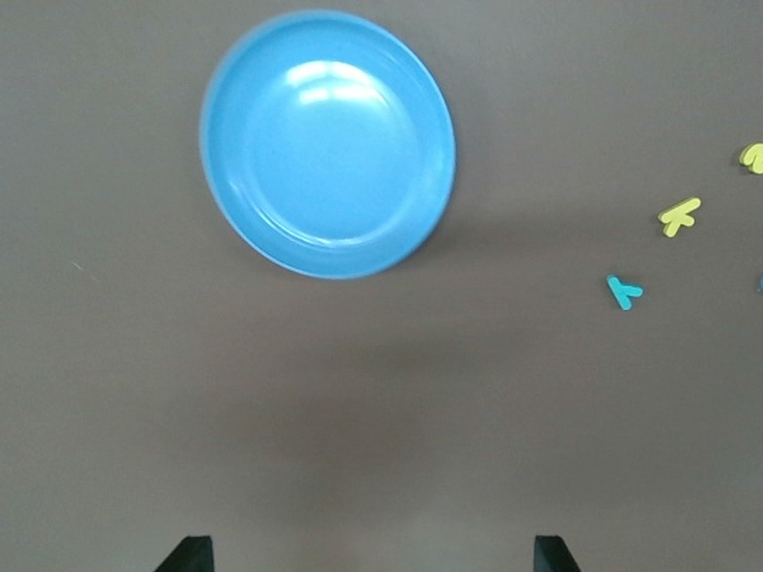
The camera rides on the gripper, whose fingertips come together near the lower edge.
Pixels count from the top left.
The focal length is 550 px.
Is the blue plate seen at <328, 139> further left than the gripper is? yes
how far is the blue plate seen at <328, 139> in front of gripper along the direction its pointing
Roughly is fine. approx. 0.29 m
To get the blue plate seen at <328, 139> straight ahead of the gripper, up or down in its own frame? up
